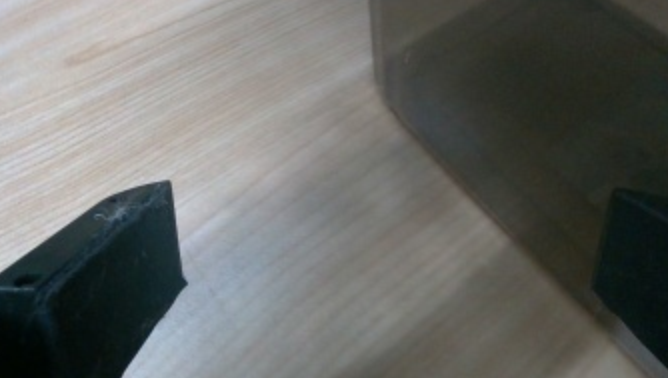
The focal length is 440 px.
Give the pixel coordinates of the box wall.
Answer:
(571,97)

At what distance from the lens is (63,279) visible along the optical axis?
0.06 m

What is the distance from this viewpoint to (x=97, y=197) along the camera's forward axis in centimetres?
16.6

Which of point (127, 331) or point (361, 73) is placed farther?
point (361, 73)

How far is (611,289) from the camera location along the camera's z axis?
81 millimetres

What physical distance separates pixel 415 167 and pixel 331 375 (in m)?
0.08

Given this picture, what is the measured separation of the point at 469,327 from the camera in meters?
0.14

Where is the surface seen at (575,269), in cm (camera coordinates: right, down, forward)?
(7.9, 2.6, 13.9)

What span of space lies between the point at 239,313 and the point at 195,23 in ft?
0.45

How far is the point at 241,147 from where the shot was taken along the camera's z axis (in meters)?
0.17

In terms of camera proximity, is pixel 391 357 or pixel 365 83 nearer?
pixel 391 357

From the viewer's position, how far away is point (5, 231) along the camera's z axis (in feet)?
0.53

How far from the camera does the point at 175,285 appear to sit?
86mm

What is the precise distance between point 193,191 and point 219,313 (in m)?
0.05

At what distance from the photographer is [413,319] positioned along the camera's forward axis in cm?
14.1

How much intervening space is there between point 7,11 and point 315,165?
17.5 centimetres

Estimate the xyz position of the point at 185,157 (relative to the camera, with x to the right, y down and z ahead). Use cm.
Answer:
(-5.8, -1.3, 17.2)

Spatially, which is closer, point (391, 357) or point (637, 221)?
point (637, 221)
